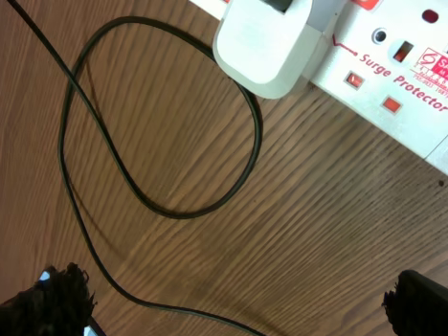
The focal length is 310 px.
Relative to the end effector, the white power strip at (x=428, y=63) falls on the right.
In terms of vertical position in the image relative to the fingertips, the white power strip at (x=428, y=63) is further up.
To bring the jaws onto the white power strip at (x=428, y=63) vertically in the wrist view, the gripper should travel 57 mm up.
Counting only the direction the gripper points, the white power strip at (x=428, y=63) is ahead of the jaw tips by 76 mm.
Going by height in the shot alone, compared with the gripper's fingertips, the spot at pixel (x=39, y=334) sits lower.
